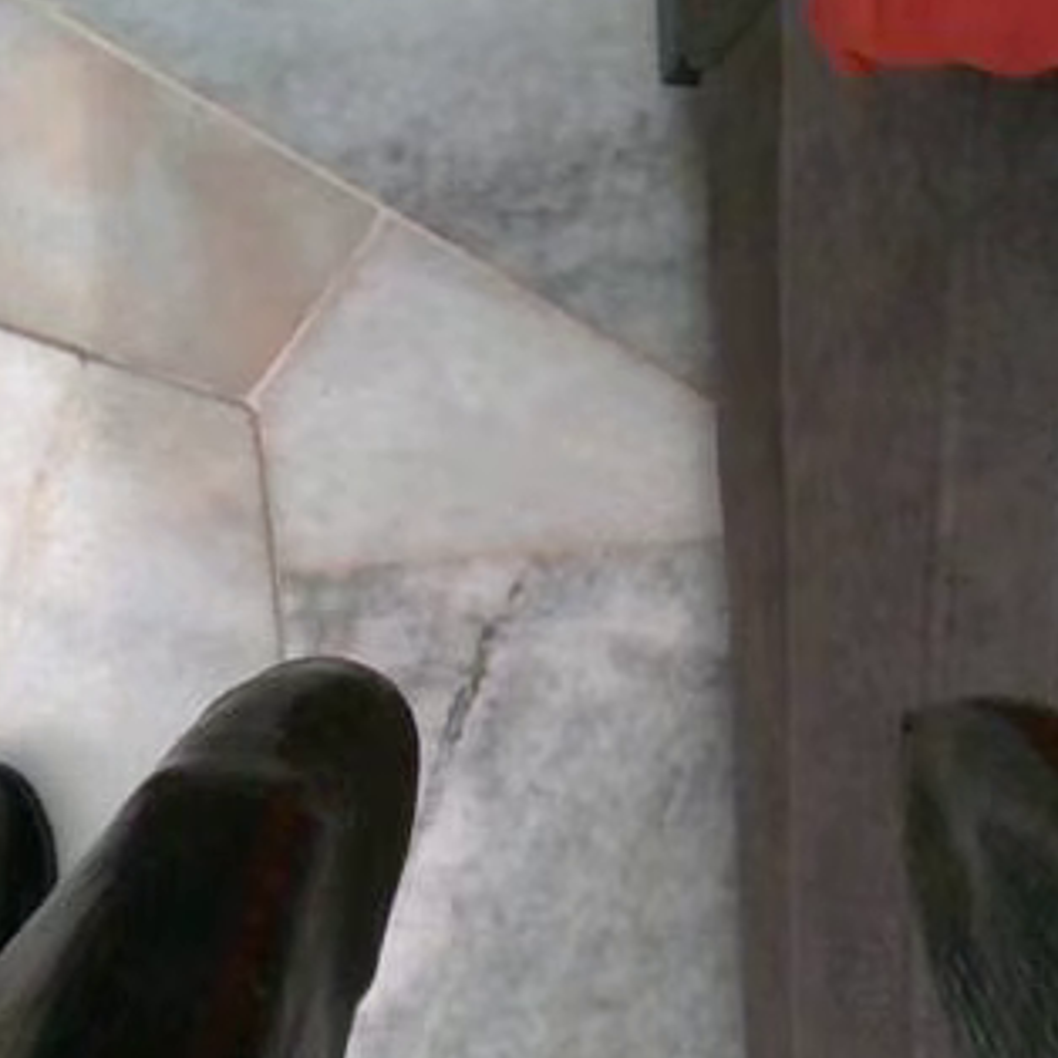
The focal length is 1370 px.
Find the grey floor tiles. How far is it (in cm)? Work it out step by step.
Location: (490, 426)
Opposite edges: (257, 403), (677, 380)
Size in the image = √((677 − 257)² + (403 − 380)²) = 421 px
Actual size ≈ 21.0 cm
Distance = focal length × actual size ÷ size in the image = 1370 × 21.0 ÷ 421 = 68.3 cm
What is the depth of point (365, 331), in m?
0.66
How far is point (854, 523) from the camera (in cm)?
37.0
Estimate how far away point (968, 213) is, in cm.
31.5
